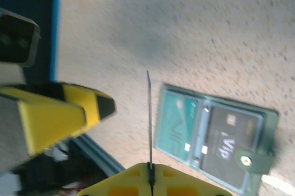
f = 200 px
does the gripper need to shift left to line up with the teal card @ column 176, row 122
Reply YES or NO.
NO.

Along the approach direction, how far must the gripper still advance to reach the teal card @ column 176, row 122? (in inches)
Around 6.5 in to go.

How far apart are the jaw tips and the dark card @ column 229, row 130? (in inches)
About 6.2 in straight-line.

